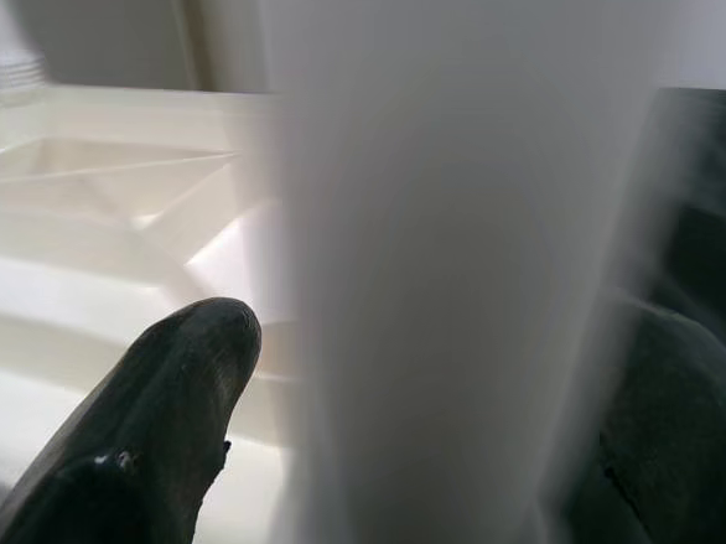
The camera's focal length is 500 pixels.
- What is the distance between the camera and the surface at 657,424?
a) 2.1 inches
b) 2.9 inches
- b
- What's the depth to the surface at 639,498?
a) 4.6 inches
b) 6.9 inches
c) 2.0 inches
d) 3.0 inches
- d
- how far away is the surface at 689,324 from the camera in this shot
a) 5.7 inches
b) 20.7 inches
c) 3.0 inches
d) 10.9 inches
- c
